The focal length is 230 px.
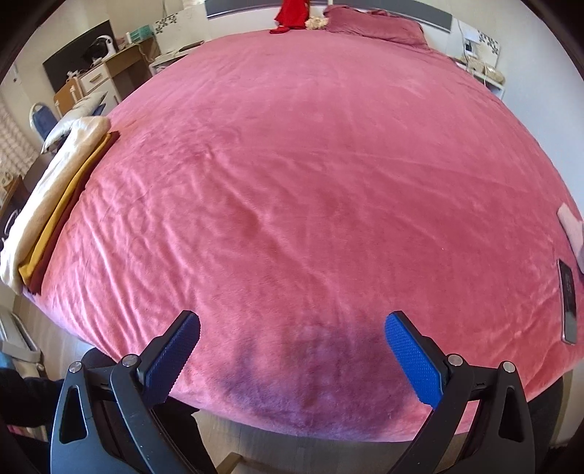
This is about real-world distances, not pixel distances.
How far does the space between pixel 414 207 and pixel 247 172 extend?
0.669 ft

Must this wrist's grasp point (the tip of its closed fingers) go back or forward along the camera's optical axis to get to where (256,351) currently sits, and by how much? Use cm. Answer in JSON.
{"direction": "forward", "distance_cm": 4.1}

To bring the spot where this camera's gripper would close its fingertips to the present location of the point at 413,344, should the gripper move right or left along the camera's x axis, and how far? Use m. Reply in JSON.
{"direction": "right", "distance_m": 0.052}

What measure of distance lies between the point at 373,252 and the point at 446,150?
247 millimetres

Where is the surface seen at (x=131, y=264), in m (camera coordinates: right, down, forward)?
(-0.188, 0.021, 0.215)

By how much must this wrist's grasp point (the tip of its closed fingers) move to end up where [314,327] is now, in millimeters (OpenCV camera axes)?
(19, 33, 48)

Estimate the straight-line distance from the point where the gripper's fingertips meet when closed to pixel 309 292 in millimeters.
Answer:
64

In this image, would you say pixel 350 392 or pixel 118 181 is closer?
pixel 350 392

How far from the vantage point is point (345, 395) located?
0.149 meters

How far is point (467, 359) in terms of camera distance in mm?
145

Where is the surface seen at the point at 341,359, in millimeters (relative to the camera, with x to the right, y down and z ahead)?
(40, 92, 164)

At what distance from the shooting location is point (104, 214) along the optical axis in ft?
0.847

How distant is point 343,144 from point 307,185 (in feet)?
0.308

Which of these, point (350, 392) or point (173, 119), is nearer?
point (350, 392)

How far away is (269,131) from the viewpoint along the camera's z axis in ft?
1.005

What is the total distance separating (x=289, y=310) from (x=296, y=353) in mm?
37

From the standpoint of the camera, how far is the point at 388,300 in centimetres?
18.3

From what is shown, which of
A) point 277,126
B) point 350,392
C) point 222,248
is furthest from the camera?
point 277,126

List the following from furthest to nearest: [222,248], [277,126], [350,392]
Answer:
[277,126] > [222,248] > [350,392]

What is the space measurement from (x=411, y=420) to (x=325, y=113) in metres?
0.422

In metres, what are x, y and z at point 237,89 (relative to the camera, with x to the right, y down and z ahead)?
(-0.124, -0.350, 0.409)

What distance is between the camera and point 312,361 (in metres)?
0.165

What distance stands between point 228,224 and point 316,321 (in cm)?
13.3

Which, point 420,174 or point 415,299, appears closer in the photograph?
point 415,299

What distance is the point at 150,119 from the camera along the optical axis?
0.390 m

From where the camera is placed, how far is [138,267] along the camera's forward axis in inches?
8.37

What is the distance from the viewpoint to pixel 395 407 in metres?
0.137
